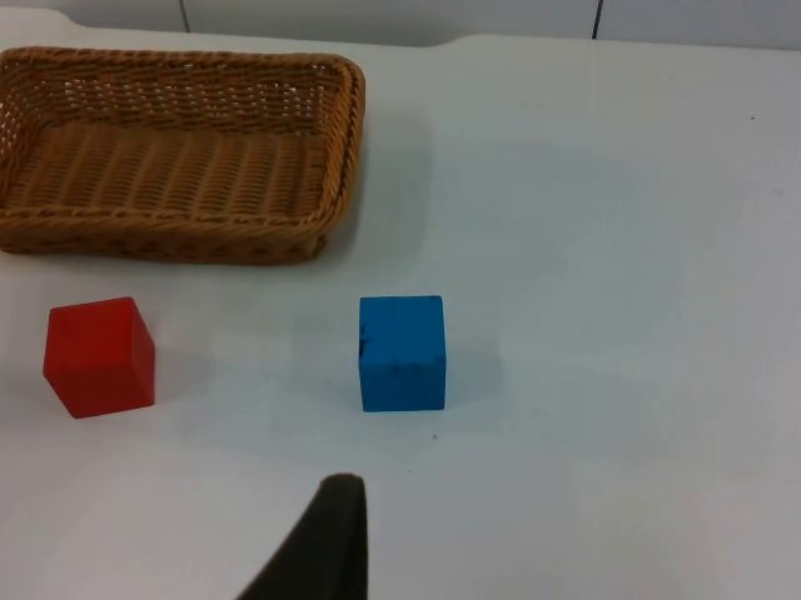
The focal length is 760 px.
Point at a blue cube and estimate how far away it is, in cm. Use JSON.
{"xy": [402, 354], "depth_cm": 42.2}
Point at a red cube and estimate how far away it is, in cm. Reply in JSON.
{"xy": [102, 356], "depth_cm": 42.3}
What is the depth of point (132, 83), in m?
0.603
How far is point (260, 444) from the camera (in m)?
0.446
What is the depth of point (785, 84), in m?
0.670
